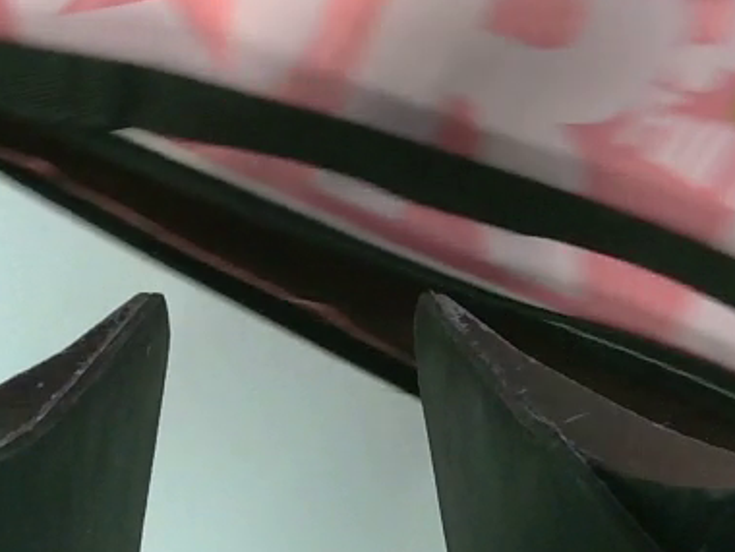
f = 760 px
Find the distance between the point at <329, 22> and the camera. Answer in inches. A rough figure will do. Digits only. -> 8
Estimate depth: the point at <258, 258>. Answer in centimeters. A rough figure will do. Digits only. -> 24
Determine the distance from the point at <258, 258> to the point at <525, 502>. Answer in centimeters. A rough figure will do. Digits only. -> 16
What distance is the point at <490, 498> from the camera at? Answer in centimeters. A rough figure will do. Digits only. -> 10
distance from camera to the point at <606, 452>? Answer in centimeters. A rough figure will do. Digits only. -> 8
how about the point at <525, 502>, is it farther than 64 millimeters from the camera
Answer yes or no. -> Yes
